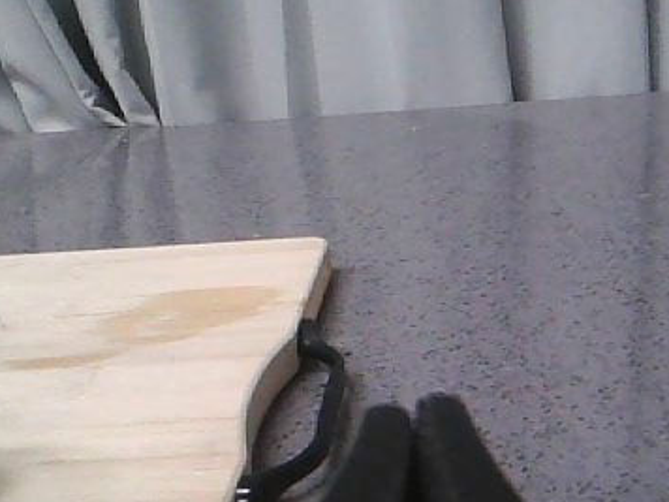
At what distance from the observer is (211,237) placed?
51.8 centimetres

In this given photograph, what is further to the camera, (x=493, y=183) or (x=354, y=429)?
(x=493, y=183)

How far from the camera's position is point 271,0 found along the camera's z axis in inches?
29.78

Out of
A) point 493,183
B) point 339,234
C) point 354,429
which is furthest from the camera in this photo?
point 493,183

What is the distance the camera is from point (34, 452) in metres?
0.30

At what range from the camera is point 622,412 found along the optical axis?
306 millimetres

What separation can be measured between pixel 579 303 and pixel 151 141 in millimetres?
441

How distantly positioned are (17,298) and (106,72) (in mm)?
389

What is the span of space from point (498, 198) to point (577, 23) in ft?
0.85

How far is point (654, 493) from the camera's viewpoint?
10.46 inches

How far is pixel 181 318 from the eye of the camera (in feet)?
1.23

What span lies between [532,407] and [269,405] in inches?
3.73

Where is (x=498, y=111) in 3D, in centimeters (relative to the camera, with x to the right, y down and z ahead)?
(12.9, -10.9, 71.2)

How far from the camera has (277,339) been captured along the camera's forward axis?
34.9 cm

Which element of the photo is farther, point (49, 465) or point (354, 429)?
point (354, 429)

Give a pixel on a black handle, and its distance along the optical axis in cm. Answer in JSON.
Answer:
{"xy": [333, 403], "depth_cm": 31.7}

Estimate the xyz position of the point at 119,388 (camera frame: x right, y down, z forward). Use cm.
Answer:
(-7.3, 4.7, 32.9)

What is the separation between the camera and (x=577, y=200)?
50.6 centimetres
